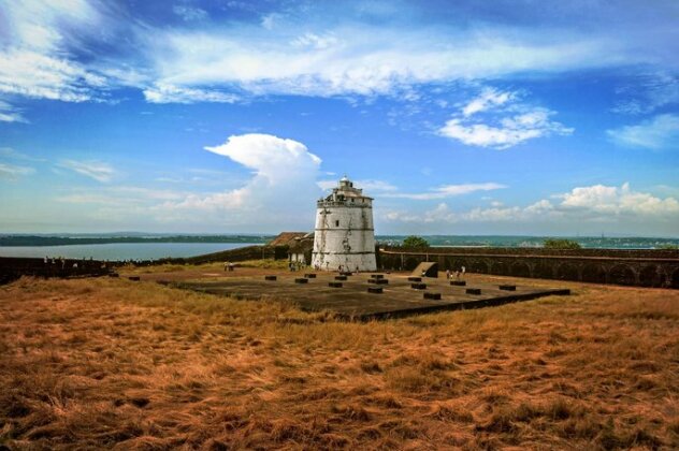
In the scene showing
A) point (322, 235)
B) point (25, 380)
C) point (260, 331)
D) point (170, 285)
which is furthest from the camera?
point (322, 235)

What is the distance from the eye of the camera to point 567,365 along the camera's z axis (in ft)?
28.2

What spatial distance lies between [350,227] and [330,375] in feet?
117

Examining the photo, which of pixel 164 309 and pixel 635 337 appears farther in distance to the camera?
pixel 164 309

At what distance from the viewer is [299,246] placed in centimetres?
5334

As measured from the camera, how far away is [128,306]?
15.8 metres

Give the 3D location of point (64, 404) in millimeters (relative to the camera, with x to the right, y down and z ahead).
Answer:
(-3557, 2318, 5969)

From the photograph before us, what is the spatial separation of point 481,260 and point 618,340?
2992 cm

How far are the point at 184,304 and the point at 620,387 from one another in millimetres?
13318

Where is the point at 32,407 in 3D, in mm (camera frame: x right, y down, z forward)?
(-3803, 2258, 5711)

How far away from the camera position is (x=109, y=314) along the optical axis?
45.7ft

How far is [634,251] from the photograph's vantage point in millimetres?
34031

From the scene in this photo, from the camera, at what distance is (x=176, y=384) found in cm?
700

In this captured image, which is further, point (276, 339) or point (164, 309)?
point (164, 309)

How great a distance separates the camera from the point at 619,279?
30.4 metres

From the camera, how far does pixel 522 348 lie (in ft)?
33.1

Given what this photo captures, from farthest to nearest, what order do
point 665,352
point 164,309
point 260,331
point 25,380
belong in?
point 164,309 > point 260,331 > point 665,352 > point 25,380

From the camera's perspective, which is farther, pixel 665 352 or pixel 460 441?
pixel 665 352

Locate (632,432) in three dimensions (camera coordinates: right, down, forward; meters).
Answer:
(3.44, 2.43, 5.42)

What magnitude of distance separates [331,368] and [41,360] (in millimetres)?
5092

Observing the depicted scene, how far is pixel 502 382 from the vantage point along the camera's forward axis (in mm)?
7559

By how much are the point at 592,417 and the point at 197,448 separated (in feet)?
15.9

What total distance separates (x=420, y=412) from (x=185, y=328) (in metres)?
7.71
